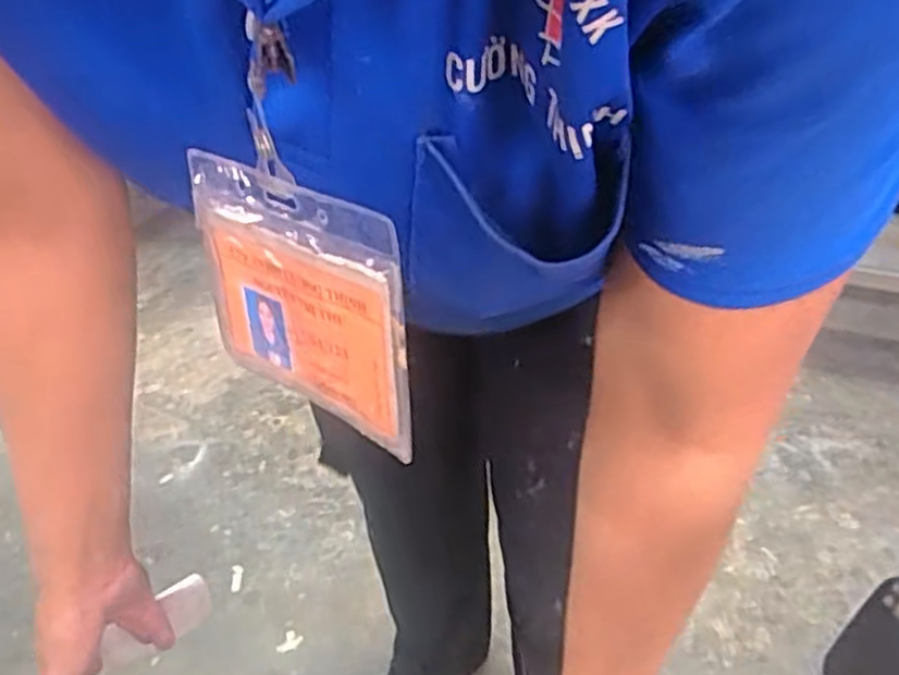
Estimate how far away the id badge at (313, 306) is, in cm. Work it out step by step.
Edge pixels: (190, 151), (409, 462)
Real span ≈ 12.6 cm
Span in the image = √((409 − 190)² + (462 − 151)²) = 380 px
Focal length ≈ 790 px
Depth = focal length × real span ÷ span in the image = 790 × 12.6 ÷ 380 = 26.2 cm
